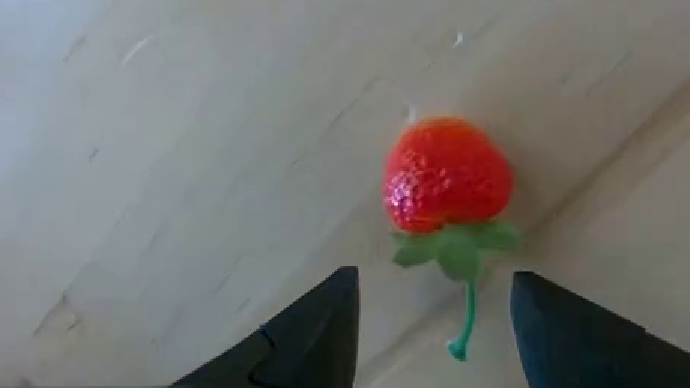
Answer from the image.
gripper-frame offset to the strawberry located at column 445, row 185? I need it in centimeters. 0.1 to the right, 2.6 up, 0.4 back
